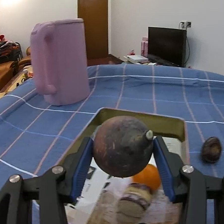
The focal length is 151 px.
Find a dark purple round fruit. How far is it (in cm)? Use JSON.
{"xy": [122, 146], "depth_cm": 9.7}
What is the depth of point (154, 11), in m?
2.040
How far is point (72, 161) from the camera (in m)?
0.085
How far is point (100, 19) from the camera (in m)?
3.859
